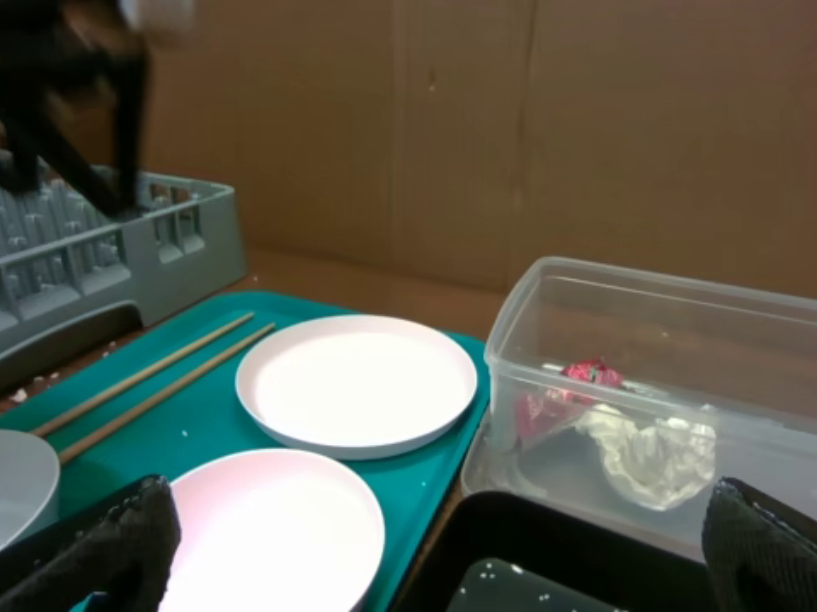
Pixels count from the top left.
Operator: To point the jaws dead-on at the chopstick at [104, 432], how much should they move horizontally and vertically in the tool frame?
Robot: left: 23.1 centimetres, then down: 16.6 centimetres
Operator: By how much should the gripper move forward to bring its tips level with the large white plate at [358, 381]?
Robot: about 30.8 centimetres
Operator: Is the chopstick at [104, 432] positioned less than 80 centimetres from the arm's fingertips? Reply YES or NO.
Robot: YES
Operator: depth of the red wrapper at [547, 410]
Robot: about 30.3 centimetres
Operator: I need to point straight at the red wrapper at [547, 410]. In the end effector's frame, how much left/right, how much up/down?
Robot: right: 5.9 centimetres, then down: 10.8 centimetres
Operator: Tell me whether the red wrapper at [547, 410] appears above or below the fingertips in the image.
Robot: above
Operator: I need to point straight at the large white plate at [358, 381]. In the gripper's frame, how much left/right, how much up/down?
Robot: left: 6.6 centimetres, then down: 17.2 centimetres
